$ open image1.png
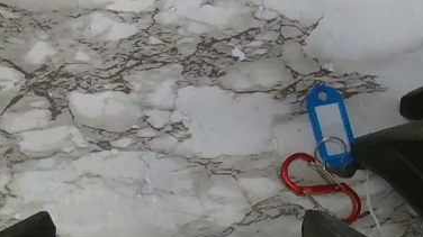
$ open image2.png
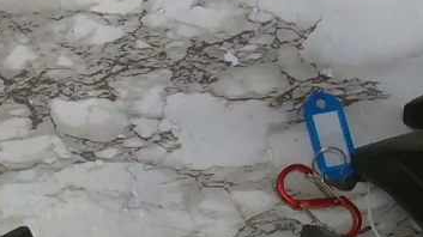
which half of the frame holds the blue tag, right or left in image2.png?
right

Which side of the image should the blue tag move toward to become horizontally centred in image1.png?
left

